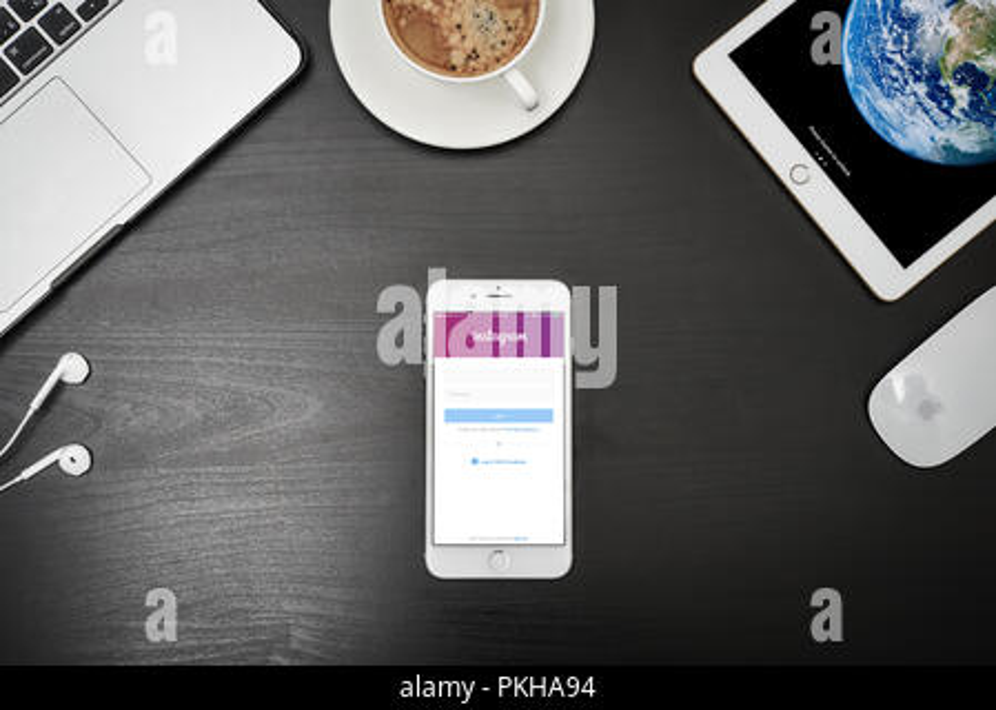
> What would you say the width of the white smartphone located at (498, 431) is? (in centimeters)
7
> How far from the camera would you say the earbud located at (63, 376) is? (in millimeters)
730
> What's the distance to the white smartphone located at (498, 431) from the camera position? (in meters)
0.74
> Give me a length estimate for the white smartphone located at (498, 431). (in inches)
6
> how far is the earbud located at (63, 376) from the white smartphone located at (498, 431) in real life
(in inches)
9
